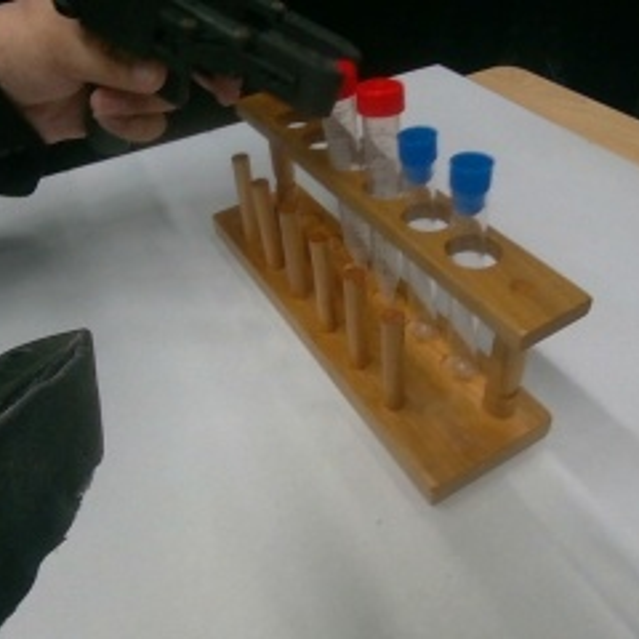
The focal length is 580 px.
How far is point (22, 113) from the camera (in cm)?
30.8
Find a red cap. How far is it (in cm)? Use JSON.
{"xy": [382, 89], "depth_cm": 24.0}
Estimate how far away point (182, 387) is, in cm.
30.3
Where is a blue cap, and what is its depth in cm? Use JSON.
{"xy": [472, 166], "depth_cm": 21.1}
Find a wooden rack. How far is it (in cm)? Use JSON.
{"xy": [453, 424], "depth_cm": 25.8}
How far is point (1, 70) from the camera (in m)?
0.289
